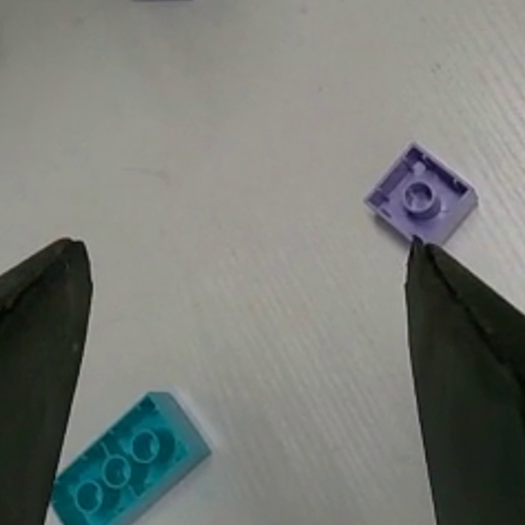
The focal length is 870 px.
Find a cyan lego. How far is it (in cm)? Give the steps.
Position in the image: (138, 461)
Edge pixels: (64, 524), (187, 416)
Size in pixels = √((187 - 64)² + (524 - 416)²) = 164 px
True size ≈ 6.8 cm
Depth = focal length × true size / size in pixels = 870 × 6.8 / 164 = 36.1 cm
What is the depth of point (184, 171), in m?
0.406
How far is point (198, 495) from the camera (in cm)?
36.4
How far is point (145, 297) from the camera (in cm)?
39.5
